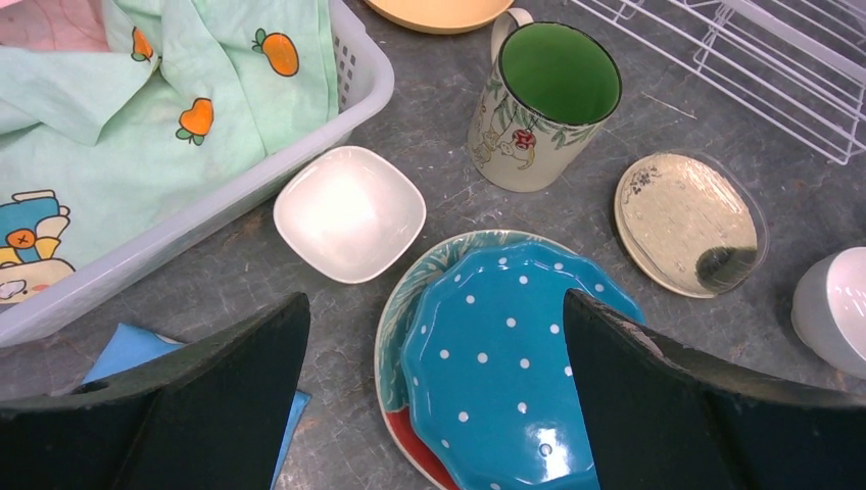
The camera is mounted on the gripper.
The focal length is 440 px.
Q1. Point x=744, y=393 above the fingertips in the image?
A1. No.

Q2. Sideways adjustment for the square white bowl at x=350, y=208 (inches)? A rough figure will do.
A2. Left 3 inches.

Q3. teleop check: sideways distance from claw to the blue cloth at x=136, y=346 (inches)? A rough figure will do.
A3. Left 8 inches.

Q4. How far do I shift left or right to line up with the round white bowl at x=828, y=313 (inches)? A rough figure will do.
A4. Right 13 inches.

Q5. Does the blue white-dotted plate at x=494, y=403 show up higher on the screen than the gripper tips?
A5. No.

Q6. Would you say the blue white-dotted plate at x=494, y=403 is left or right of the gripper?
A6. Right.

